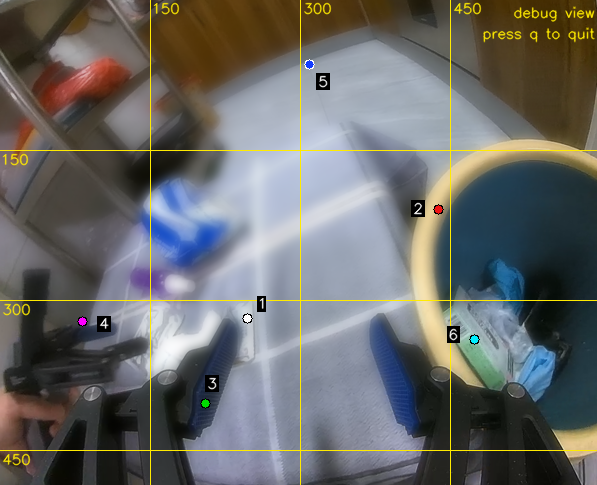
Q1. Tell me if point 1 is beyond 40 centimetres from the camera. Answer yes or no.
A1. No.

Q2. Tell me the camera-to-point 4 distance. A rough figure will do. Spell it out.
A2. Fifty-eight centimetres.

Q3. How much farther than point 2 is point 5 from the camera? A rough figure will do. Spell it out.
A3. One hundred twelve centimetres.

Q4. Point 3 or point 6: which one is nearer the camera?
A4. Point 3.

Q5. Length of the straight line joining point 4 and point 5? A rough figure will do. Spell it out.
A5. One hundred fifty-seven centimetres.

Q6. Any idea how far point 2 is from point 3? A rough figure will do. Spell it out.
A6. Nineteen centimetres.

